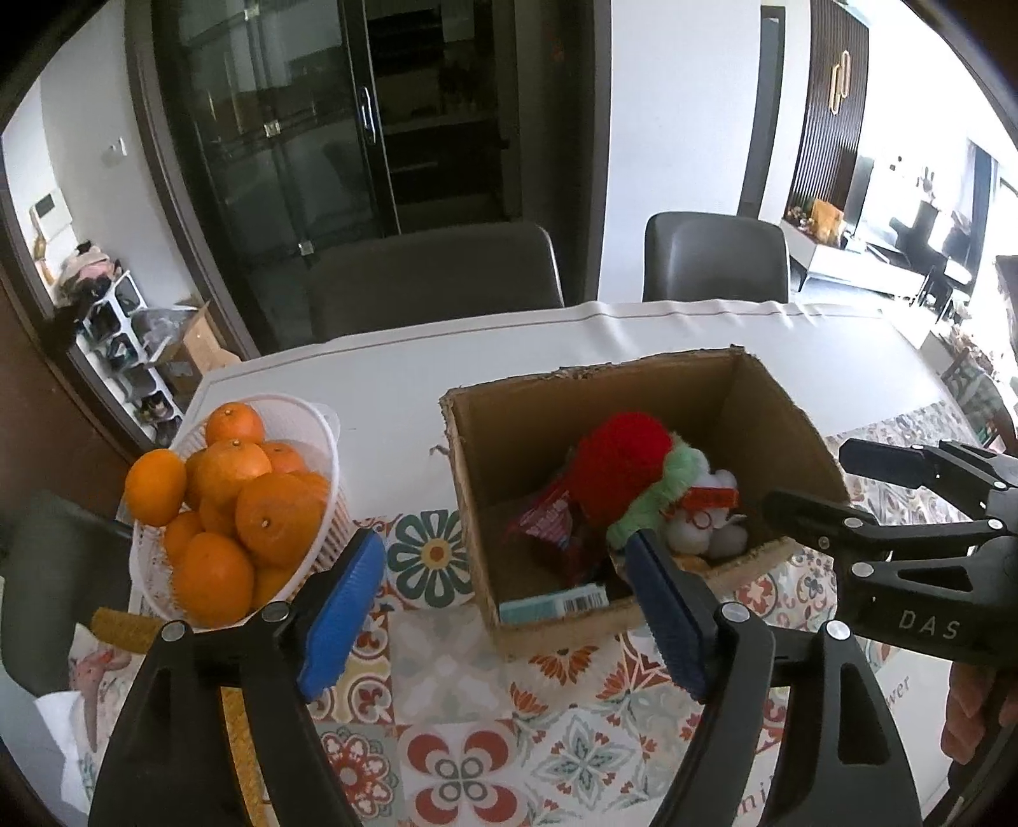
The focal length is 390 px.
Is the red plush narrower than 30mm or not?
Options: No | Yes
-> No
Considering the location of the red plush at (x=620, y=457), what displacement along the camera's left/right, up/down and forward/back would the cardboard box at (x=510, y=432) need to reach it?
Options: right 65mm, down 15mm, back 48mm | left 65mm, down 15mm, back 48mm
-> right 65mm, down 15mm, back 48mm
